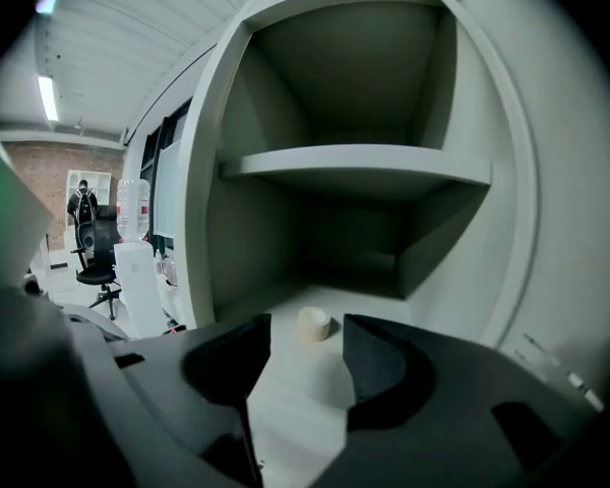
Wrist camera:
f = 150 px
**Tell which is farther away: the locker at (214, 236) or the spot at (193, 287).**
The locker at (214, 236).

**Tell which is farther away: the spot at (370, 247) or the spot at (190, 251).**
The spot at (370, 247).

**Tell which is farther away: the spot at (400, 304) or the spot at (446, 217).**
The spot at (400, 304).

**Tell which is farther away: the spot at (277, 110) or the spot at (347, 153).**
The spot at (277, 110).

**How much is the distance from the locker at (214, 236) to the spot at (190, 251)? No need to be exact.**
Approx. 2 inches.

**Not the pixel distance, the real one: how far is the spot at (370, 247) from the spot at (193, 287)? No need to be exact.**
Approx. 17 inches.

